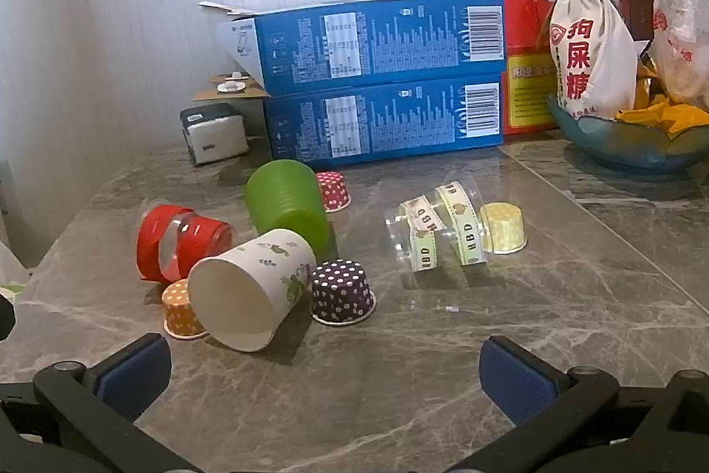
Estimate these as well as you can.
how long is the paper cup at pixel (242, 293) 91 mm
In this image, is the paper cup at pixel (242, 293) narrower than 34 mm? no
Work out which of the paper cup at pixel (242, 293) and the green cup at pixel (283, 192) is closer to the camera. the paper cup
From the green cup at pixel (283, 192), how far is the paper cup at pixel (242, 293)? 128 mm
